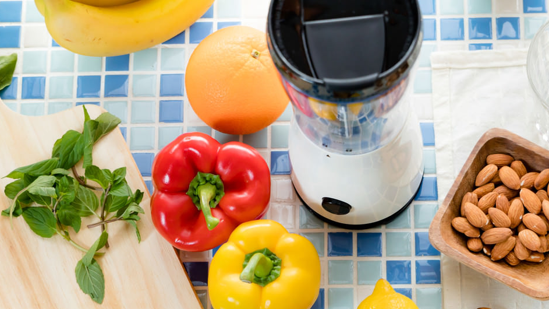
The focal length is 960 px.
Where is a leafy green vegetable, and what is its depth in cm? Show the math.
Location: (75, 198)
Edges: (64, 134), (98, 302)
Span in the image = √((98 − 64)² + (302 − 134)²) = 171 px
Real span ≈ 13.7 cm
Distance from the camera = focal length × real span ÷ span in the image = 960 × 13.7 ÷ 171 = 76.9 cm
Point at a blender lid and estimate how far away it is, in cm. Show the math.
Location: (344, 27)
Edges: (268, 36), (419, 20)
Span in the image = √((419 − 268)² + (36 − 20)²) = 152 px
Real span ≈ 9.5 cm
Distance from the camera = focal length × real span ÷ span in the image = 960 × 9.5 ÷ 152 = 60.0 cm
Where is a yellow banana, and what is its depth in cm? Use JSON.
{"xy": [134, 14], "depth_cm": 75.1}
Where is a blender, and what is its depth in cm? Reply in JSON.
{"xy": [350, 87], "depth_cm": 58.4}
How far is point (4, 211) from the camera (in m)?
0.775
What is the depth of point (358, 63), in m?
0.595
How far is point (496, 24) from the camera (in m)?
0.819
